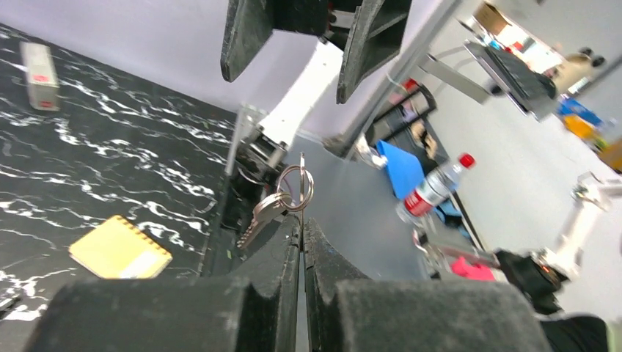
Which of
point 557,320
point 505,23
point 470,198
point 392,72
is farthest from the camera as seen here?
point 505,23

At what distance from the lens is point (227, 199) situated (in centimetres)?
59.7

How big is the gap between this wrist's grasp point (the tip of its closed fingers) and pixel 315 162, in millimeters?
668

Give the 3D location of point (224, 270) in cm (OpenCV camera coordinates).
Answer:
(-13.0, 14.7, 51.2)

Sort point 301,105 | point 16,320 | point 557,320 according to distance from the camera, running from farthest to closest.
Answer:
point 557,320 > point 301,105 > point 16,320

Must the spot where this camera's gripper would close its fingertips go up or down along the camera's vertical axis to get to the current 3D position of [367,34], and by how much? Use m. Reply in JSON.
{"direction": "up", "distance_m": 0.090}

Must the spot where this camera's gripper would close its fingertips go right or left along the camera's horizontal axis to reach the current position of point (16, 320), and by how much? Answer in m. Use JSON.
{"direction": "left", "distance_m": 0.323}

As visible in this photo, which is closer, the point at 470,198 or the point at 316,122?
the point at 316,122

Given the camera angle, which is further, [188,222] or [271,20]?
[188,222]

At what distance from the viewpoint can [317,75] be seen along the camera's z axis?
0.529 m

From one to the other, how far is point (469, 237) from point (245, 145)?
2.426 meters

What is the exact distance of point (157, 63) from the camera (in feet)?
2.388

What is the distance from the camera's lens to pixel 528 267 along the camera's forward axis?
0.833 meters

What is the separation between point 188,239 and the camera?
51.5 cm

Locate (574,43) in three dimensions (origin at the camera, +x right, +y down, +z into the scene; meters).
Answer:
(2.188, -1.100, 2.541)

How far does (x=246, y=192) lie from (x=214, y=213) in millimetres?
70

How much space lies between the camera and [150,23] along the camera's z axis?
2.179 ft

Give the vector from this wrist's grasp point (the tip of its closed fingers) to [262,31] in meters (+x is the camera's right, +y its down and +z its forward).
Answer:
(-0.024, -0.110, 0.048)

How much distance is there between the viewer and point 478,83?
2.550 feet

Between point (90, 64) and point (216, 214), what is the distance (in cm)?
44.0

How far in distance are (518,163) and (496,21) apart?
179.7cm

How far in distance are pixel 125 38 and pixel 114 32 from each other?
0.95 inches

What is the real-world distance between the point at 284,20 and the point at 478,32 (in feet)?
12.878

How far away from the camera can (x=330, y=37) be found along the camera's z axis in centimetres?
23.3

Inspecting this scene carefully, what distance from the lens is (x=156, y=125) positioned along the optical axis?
0.643 metres

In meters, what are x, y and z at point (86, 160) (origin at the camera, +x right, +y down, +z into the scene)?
(-0.363, -0.030, 0.519)

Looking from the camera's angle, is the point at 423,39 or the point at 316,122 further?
the point at 316,122
